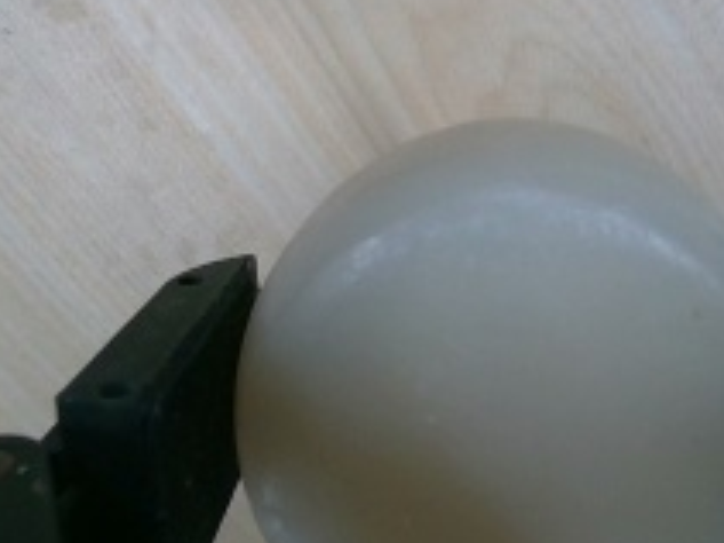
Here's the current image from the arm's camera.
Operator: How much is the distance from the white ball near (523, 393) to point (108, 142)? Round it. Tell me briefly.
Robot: It comes to 13 cm.
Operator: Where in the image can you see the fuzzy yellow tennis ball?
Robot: I don't see the fuzzy yellow tennis ball anywhere in the frame.
